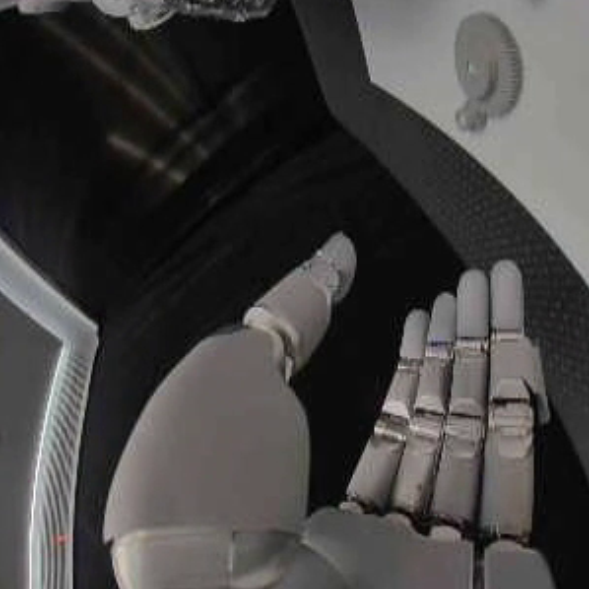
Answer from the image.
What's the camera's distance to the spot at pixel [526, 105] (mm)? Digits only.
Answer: 113
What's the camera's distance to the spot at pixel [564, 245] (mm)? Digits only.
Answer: 120
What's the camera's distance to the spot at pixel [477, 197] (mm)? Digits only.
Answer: 210
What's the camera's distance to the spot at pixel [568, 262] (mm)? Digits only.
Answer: 121
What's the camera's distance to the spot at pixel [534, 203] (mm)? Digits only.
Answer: 138
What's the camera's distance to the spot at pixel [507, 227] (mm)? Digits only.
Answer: 180
